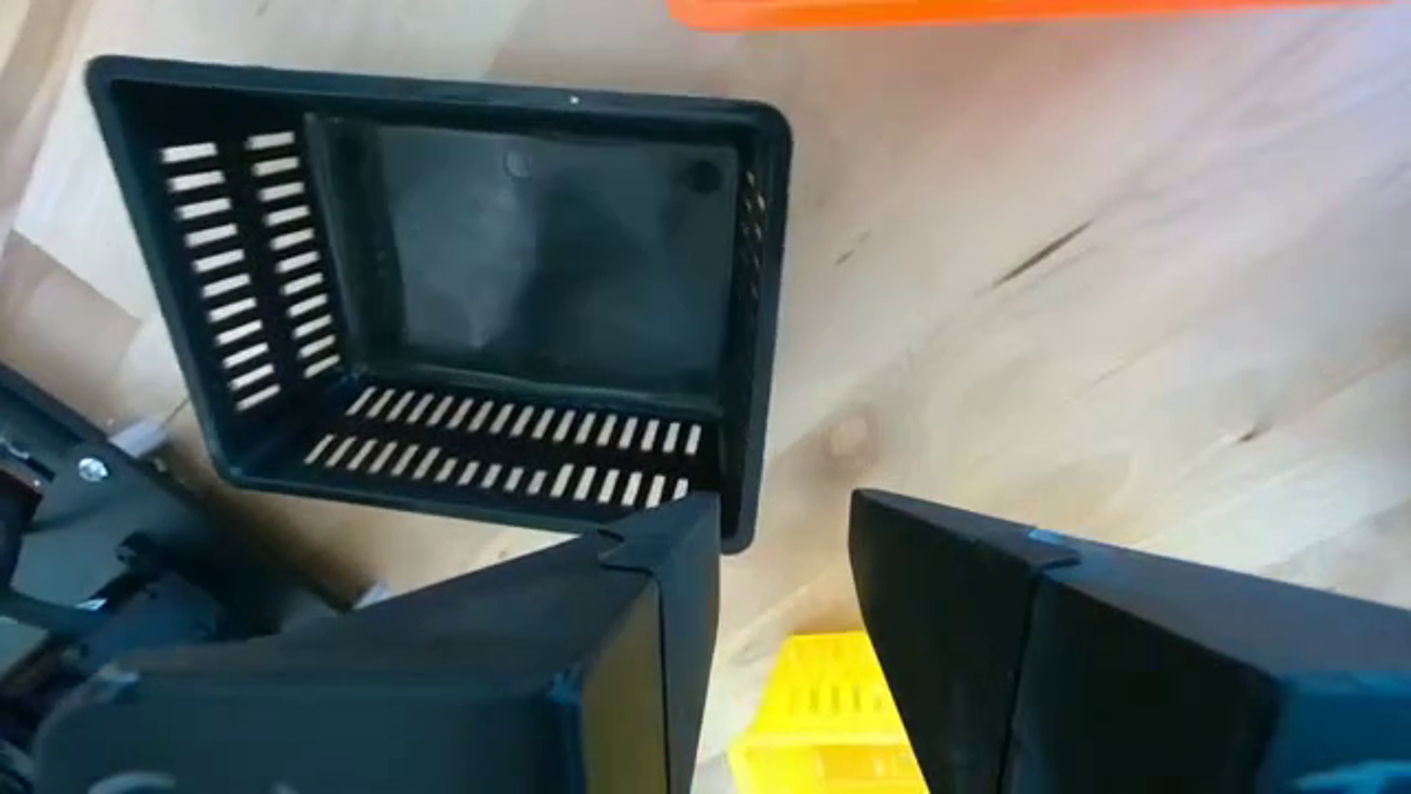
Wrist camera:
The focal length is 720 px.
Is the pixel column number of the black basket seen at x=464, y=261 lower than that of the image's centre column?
Yes.
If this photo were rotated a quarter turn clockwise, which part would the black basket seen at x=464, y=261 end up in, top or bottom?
Top.
